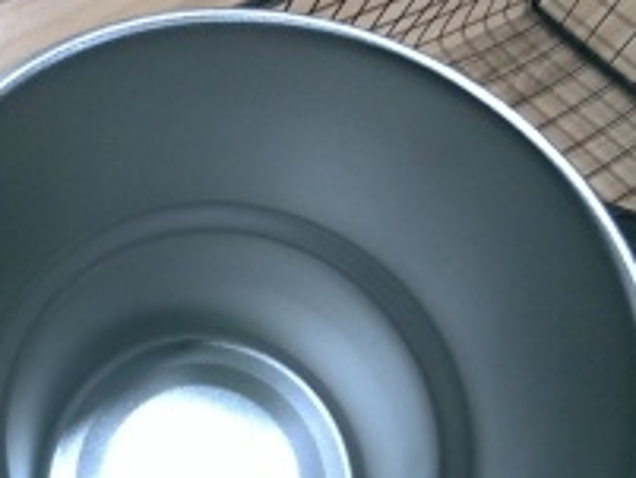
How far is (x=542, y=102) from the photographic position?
282 millimetres

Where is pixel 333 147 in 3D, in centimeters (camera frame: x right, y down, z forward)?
(0.2, -1.2, 9.2)

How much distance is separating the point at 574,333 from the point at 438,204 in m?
0.023

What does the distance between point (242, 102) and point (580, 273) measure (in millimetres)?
44

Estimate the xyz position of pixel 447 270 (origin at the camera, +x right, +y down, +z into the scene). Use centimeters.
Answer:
(1.6, 0.4, 9.3)

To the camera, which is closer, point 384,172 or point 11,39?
point 384,172

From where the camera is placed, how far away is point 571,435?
0.248 ft

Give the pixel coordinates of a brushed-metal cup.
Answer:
[261,337]

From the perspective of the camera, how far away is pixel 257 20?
8.1 cm

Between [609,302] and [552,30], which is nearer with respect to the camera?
[609,302]

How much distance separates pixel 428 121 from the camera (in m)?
0.087

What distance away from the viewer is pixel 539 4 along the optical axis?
30.7 cm

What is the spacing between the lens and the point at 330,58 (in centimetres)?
8.5

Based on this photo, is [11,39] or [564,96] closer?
[11,39]

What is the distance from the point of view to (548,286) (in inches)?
3.22

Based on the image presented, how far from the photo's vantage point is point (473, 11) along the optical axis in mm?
298
